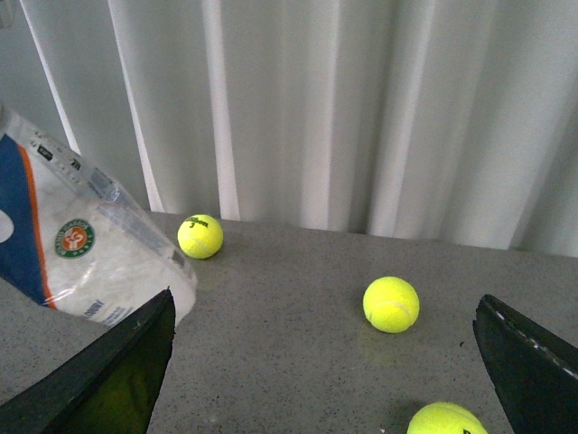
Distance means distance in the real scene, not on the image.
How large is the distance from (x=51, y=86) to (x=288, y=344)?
547mm

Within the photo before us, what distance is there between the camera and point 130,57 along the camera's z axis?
53.3 cm

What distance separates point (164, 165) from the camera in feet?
2.131

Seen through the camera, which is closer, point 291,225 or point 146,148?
point 146,148

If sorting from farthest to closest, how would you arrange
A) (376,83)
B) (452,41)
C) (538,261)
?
1. (538,261)
2. (376,83)
3. (452,41)

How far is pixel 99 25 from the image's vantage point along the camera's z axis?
53.4 cm

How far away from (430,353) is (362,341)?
0.080 meters

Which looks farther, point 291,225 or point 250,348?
point 291,225

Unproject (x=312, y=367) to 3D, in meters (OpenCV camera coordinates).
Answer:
(0.027, 0.166, 0.408)

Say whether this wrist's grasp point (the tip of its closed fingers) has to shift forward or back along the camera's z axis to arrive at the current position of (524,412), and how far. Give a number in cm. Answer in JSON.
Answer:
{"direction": "back", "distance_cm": 1.9}

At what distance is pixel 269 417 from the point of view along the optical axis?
0.357m

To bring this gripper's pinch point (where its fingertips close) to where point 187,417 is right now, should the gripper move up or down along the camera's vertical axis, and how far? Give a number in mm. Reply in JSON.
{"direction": "down", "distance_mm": 173}

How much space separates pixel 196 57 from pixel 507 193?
0.528m

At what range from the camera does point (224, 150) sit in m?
0.600

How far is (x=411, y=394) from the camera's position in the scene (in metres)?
0.380

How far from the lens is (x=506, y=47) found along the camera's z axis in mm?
476

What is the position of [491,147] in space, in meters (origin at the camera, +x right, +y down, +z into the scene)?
(0.309, -0.112, 0.546)

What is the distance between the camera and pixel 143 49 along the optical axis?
533 mm

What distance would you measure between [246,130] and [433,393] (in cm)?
44.7

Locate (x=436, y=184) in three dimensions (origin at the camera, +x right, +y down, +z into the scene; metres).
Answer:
(0.243, -0.060, 0.593)

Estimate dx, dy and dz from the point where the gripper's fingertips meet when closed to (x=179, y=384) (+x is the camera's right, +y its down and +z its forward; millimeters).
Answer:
(-127, 154, 286)

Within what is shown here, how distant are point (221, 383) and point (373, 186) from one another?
15.57 inches

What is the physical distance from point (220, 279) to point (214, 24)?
36.0 centimetres

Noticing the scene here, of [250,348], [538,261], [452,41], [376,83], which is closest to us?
[250,348]

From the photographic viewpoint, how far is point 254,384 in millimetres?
388

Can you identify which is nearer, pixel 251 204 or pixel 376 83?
pixel 376 83

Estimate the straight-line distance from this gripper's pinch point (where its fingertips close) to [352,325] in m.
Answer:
0.385
